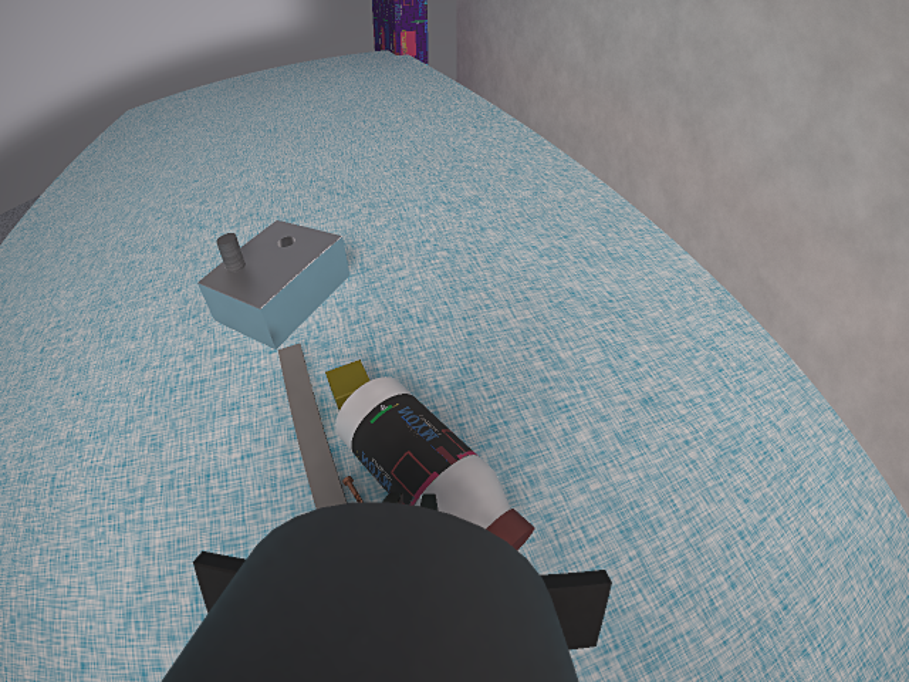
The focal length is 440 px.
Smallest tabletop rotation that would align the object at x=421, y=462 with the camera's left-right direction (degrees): 47°
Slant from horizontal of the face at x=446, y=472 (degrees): 3°
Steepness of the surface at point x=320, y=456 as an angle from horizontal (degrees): 0°
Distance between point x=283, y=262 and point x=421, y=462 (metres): 0.19 meters
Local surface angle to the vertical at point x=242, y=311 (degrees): 0°
